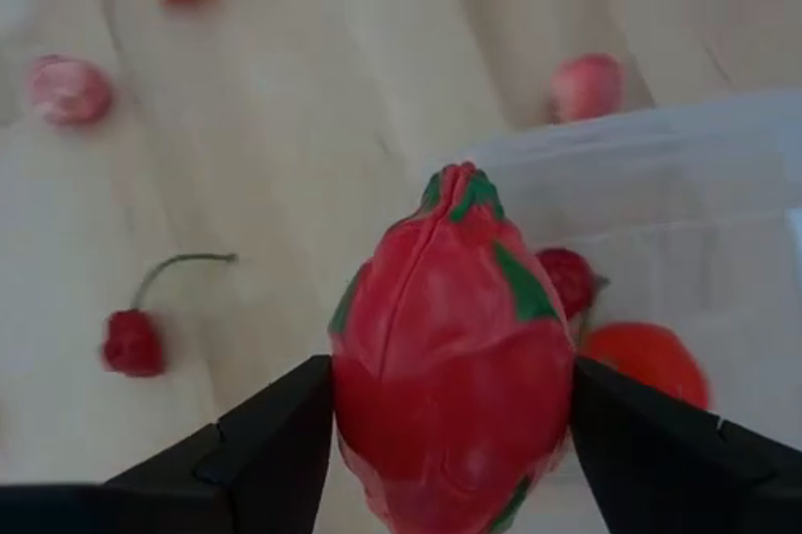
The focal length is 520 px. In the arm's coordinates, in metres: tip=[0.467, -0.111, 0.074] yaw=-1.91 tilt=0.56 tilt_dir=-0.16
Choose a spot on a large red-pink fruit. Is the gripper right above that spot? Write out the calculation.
Large red-pink fruit: at (451, 433)
Where the gripper would land: (450, 383)
Offset right in the picture ≈ 0.001 m
Offset up in the picture ≈ -0.008 m
Picture right, in the arm's axes = (cos(yaw), sin(yaw)) = (cos(-1.91), sin(-1.91)) = (-0.333, -0.943)
Picture up, in the arm's axes = (-sin(yaw), cos(yaw)) = (0.943, -0.333)
Move = offset right × picture right + offset up × picture up = 0.001 × (-0.333, -0.943) + (-0.008) × (0.943, -0.333) = (-0.008, 0.002) m
Goal = tip + move = (0.467, -0.111) + (-0.008, 0.002) = (0.459, -0.109) m
Distance to move = √((-0.008)² + 0.002²) = 0.008 m
Lined up (within 0.02 m)? 0.008 < 0.02, so yes
